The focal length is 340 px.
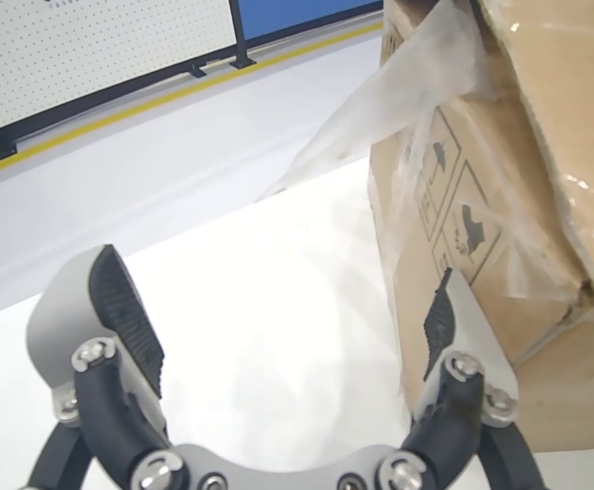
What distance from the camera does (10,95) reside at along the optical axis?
1.549 metres

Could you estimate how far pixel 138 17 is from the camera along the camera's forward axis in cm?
171.2

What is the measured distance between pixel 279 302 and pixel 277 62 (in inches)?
89.79

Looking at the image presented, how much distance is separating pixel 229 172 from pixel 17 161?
118.4 centimetres

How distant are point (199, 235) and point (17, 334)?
170 mm

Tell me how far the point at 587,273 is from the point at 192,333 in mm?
231

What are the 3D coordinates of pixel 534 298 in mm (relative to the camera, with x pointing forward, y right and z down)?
(84, 60, 14)

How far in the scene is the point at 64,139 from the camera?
5.694 ft

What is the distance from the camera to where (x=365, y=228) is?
11.86 inches

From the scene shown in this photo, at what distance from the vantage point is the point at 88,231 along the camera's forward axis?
1237mm

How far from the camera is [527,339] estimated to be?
88 millimetres

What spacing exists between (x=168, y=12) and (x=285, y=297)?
6.976ft

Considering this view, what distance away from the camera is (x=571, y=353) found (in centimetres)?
8.7

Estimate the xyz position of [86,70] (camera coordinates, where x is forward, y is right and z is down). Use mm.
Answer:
(1705, -1117, -933)

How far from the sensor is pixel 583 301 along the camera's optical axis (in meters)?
0.072

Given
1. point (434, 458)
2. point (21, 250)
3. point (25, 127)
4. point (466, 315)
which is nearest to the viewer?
point (434, 458)

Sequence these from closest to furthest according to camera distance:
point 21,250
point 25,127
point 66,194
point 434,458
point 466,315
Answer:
point 434,458 → point 466,315 → point 21,250 → point 66,194 → point 25,127

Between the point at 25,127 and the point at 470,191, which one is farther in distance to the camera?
the point at 25,127

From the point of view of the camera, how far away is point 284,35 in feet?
7.457

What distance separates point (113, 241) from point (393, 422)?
1241 mm

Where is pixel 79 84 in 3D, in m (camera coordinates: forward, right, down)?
(1.725, -1.169, -0.866)

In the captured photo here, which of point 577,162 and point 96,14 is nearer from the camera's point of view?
point 577,162

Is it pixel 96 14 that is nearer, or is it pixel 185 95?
pixel 96 14
